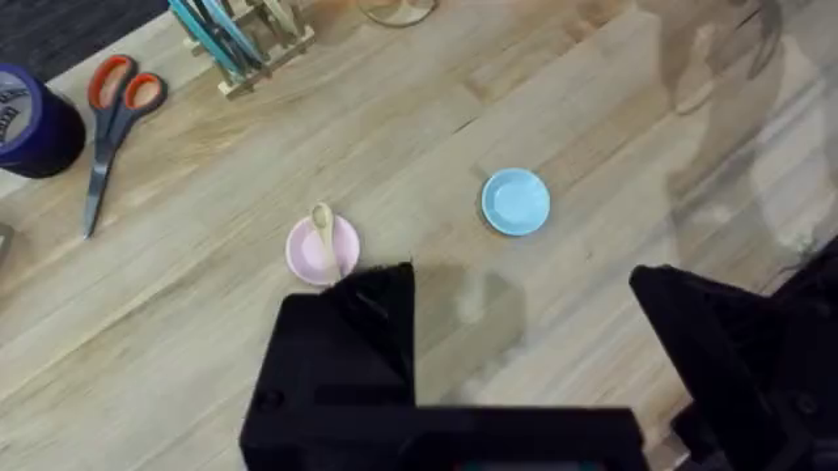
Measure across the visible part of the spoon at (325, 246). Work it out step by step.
True size ≈ 8.3 cm
Edge pixels: (320, 203), (330, 277)
Size in the image = √((330 - 320)² + (277 - 203)²) = 75 px
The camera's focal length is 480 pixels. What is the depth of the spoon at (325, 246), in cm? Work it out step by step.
Depth = focal length · true size / size in the image = 480 · 8.3 / 75 = 53.1 cm
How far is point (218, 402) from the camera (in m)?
0.499
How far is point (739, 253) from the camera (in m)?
0.569
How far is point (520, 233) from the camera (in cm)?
54.0
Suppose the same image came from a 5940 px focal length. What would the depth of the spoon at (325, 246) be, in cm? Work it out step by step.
Depth = focal length · true size / size in the image = 5940 · 8.3 / 75 = 657.4 cm
